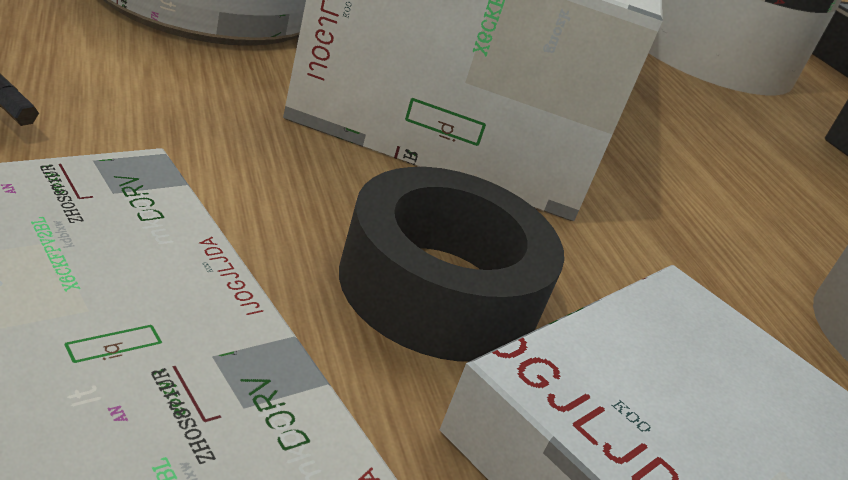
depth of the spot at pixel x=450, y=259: 22.3 cm.
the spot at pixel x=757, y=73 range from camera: 38.5 cm.
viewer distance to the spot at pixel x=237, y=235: 20.8 cm.
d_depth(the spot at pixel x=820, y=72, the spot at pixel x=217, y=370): 31.3 cm.
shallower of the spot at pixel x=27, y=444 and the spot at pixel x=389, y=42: The spot at pixel x=27, y=444.
